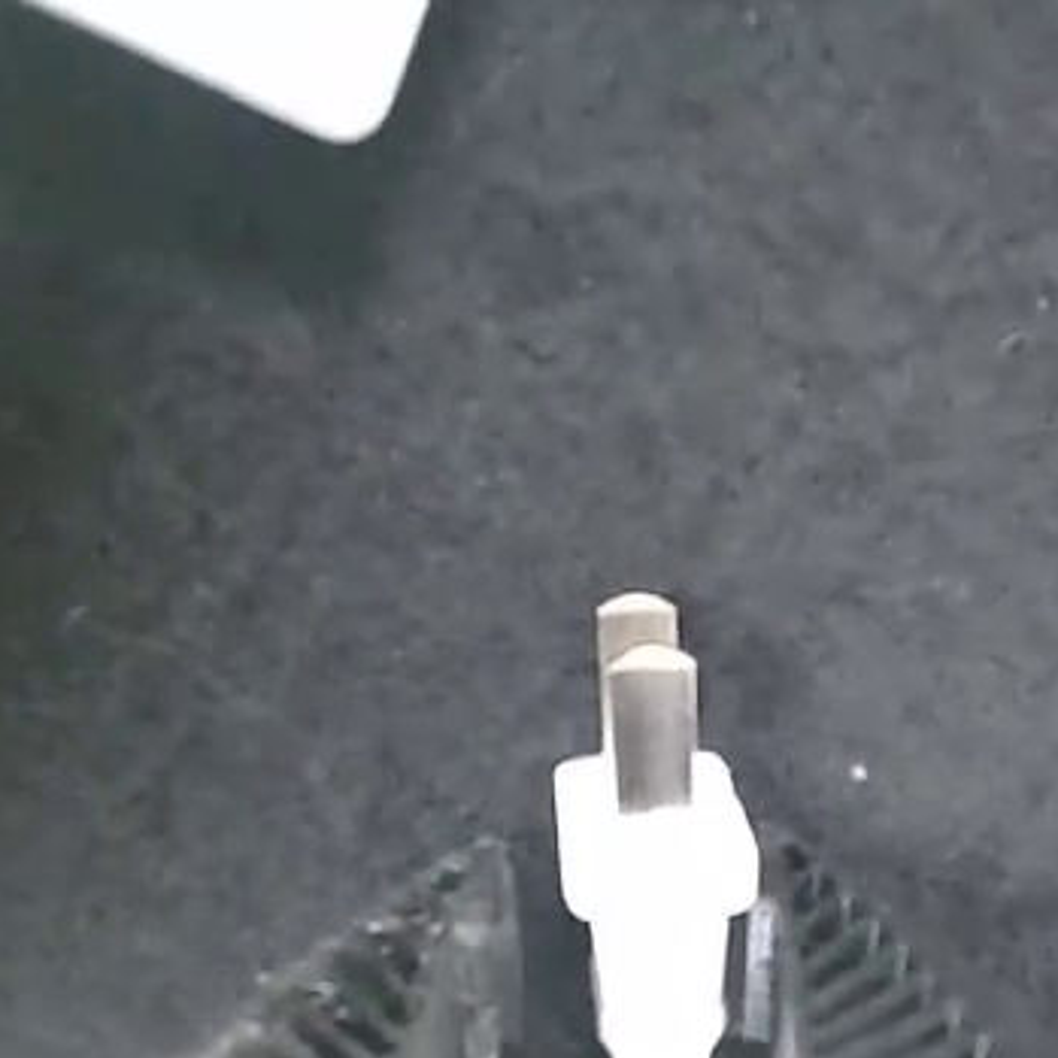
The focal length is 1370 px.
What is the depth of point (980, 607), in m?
0.119
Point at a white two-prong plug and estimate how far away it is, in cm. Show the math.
Position in the image: (656, 907)
Endpoints: (586, 923), (758, 891)
Size in the image = √((758 − 586)² + (923 − 891)²) = 175 px
Real size ≈ 1.4 cm
Distance from the camera = focal length × real size / size in the image = 1370 × 1.4 / 175 = 11.0 cm
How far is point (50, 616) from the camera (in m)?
0.117
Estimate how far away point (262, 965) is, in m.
0.125
